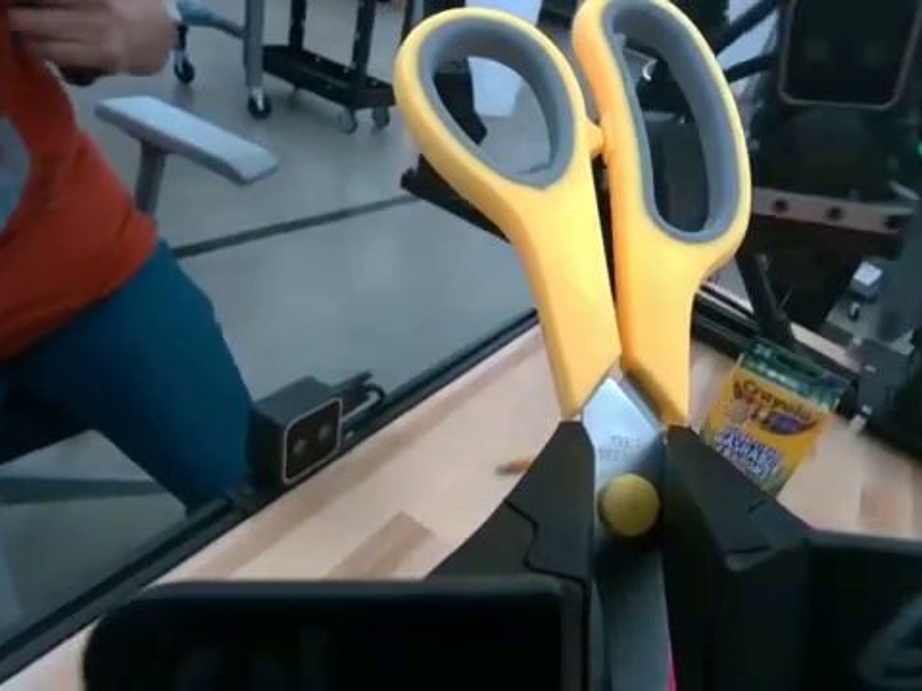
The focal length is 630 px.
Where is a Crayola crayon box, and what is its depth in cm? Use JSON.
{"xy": [775, 404], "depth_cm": 44.1}
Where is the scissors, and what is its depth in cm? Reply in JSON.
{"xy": [609, 334], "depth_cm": 11.0}
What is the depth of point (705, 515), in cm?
7.1
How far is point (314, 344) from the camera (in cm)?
189.3
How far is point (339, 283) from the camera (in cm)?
225.1
